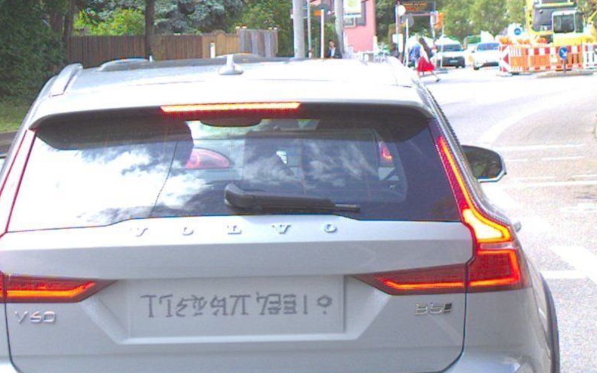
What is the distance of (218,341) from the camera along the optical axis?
6907mm

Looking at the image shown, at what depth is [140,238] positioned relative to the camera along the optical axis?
6.90 metres

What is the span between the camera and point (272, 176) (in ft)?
28.4

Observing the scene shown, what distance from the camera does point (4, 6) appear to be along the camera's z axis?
166 feet

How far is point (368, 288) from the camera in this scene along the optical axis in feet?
22.6

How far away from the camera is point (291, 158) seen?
8485mm

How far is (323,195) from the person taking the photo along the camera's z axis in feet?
28.9

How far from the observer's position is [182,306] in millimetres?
6886

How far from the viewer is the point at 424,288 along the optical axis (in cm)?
687
